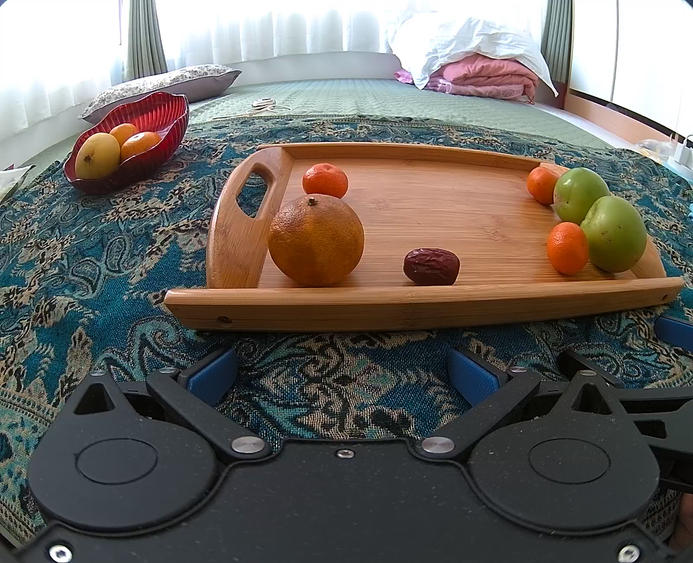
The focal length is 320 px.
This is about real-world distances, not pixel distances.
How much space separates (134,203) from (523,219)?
39.2 centimetres

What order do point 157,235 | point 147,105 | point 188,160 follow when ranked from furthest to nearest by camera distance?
point 147,105 > point 188,160 > point 157,235

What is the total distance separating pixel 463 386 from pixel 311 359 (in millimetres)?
71

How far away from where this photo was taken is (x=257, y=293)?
0.492ft

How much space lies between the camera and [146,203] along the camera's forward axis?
296mm

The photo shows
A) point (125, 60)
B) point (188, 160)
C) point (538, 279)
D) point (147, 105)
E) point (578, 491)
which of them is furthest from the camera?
point (125, 60)

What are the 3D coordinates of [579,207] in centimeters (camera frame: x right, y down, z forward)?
(20.0, -5.5, 21.8)

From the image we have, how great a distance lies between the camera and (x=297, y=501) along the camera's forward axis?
0.045 m

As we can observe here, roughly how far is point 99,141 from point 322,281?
38.3 cm

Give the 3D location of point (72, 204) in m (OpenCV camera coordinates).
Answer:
(-0.361, -0.090, 0.309)

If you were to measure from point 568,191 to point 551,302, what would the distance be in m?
0.138

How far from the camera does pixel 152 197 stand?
305 millimetres

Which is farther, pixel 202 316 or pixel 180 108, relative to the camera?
pixel 180 108

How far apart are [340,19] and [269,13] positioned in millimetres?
358

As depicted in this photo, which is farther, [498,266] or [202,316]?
[498,266]

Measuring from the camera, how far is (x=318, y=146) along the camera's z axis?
1.130 feet

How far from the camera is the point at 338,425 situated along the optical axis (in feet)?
0.402

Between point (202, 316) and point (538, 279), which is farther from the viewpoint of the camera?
point (538, 279)

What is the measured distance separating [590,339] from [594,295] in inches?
1.11

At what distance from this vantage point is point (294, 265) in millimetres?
165

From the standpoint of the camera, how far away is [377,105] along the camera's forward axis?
763mm

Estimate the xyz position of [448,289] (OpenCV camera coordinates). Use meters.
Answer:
(0.051, 0.008, 0.154)

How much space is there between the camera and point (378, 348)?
6.19 inches
